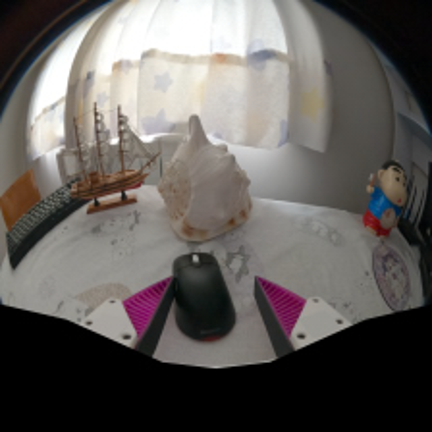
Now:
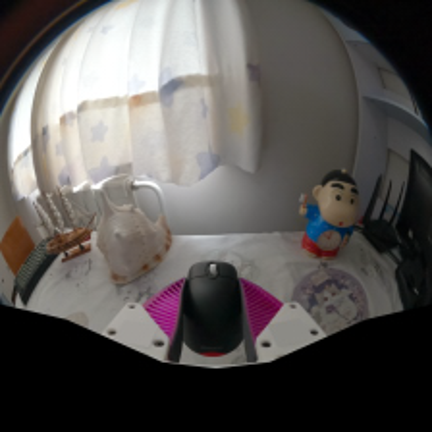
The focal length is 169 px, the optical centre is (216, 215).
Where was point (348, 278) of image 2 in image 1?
[397, 256]
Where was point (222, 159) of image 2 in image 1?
[290, 136]
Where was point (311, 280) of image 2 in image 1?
[379, 251]
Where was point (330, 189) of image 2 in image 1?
[391, 172]
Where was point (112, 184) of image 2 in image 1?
[167, 139]
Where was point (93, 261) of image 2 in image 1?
[142, 213]
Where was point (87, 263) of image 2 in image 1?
[132, 215]
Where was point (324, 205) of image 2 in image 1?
[388, 185]
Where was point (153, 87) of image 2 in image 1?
[238, 52]
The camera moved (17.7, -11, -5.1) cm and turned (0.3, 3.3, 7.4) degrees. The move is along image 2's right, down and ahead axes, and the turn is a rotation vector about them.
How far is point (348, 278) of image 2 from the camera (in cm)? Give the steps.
In image 1: (397, 256)
Lens distortion: too large to triangulate
Depth by eye: about 30.2 cm
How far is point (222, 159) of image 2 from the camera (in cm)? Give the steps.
In image 1: (290, 136)
Lens distortion: too large to triangulate
Depth by eye: about 57.3 cm
